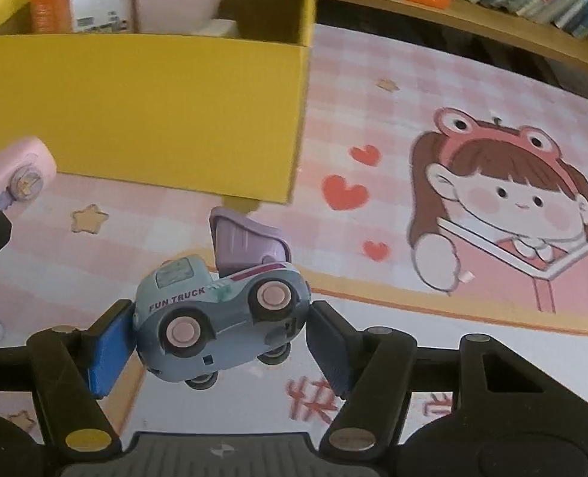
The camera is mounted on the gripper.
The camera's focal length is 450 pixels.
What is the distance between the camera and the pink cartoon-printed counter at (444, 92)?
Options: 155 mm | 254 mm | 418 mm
418 mm

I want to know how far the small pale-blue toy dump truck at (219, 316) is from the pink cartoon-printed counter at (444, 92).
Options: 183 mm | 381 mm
381 mm

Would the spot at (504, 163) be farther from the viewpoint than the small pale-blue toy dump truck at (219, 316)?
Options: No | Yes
Yes

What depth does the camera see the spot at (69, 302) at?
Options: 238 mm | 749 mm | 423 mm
238 mm

